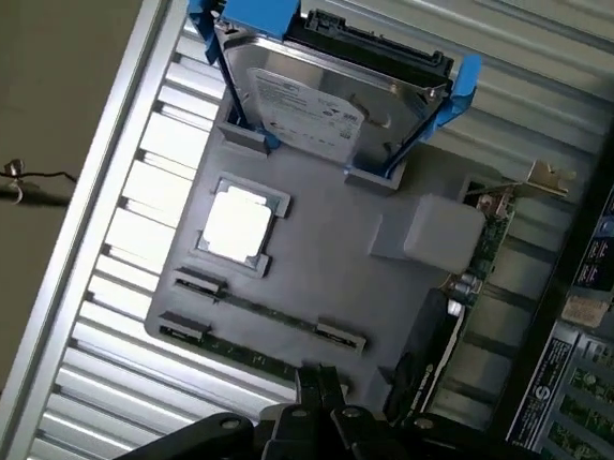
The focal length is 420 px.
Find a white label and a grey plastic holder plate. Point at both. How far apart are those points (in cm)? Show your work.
White label: pixel (316, 122), depth ≈ 23.5 cm
Grey plastic holder plate: pixel (323, 273), depth ≈ 31.5 cm
Difference across the image ≈ 8.7 cm
Depth difference = 31.5 − 23.5 = 8.0 cm
Total distance = √(difference across the image² + depth difference²) = √(8.7² + 8.0²) = 11.8 cm
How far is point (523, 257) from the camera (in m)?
0.317
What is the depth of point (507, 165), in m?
0.316
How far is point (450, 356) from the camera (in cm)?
24.1
